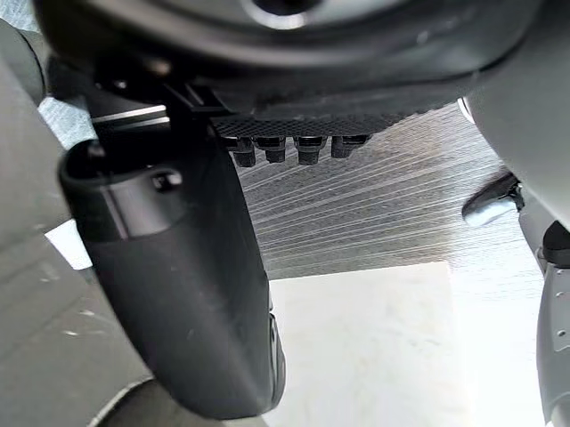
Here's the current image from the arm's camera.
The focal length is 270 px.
pixel (264,354) depth value:
0.082 m.
farther item, pixel (327,241) vs pixel (393,378):
Pixel (327,241).
distance between pixel (427,342) and pixel (327,241):
0.354 m.
straight-line distance pixel (264,354) to pixel (246,28):
0.082 m.
pixel (223,156) distance from lens:
0.065 m.
proximity winner pixel (427,342) vs pixel (239,397):
Pixel (239,397).
